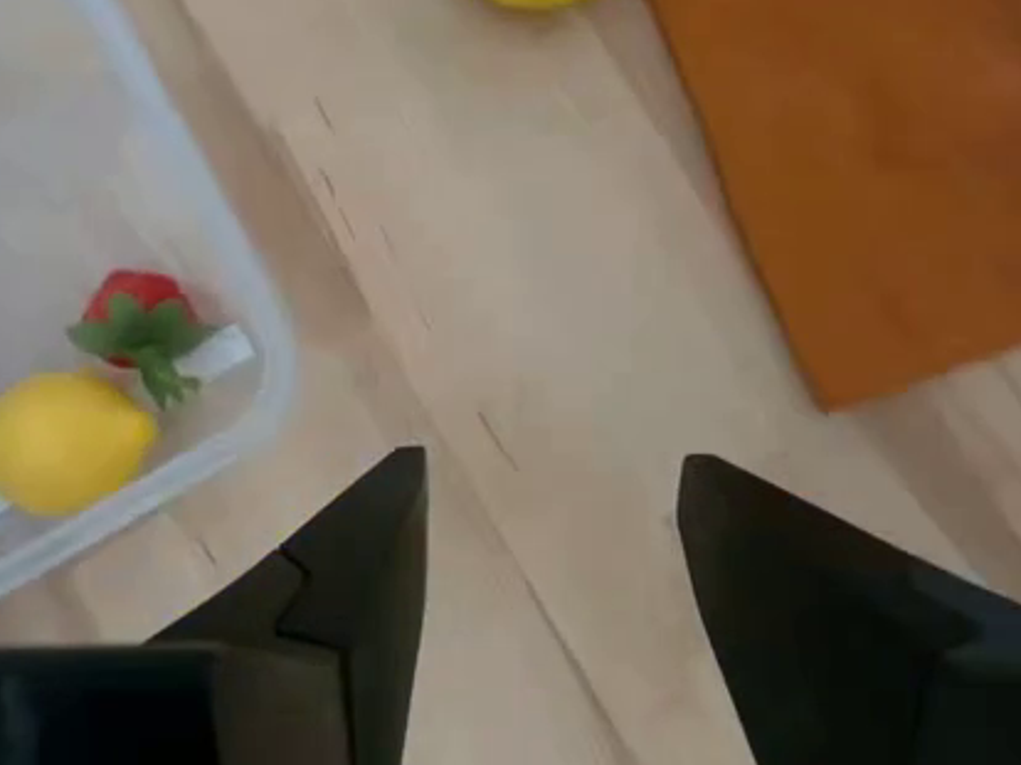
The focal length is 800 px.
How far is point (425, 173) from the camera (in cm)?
26.7
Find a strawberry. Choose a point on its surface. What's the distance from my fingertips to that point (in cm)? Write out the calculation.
Where the fingertips would meet: at (545, 486), depth ≈ 10.9 cm
Strawberry: at (141, 329), depth ≈ 23.8 cm
Ahead = object depth - fingertip depth = 23.8 - 10.9 = 12.9 cm
Right of the fingertips ≈ -10.8 cm
Down from the fingertips ≈ -2.5 cm
Distance = sqrt(ahead^2 + right^2 + down^2) = sqrt(12.9^2 + (-10.8)^2 + (-2.5)^2) = 17.0 cm
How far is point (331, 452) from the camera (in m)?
0.265
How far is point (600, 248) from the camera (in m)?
0.262
